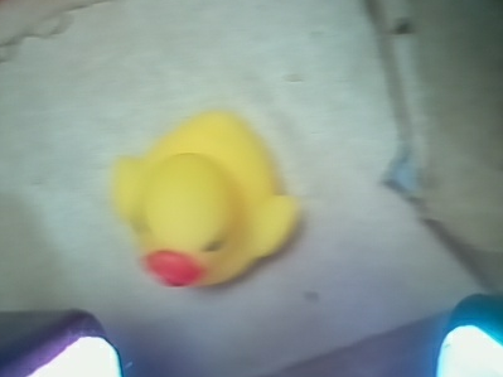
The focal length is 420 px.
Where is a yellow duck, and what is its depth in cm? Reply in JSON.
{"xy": [203, 206], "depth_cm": 7.6}
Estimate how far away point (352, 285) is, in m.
0.088
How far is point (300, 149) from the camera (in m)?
0.091
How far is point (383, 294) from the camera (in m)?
0.088
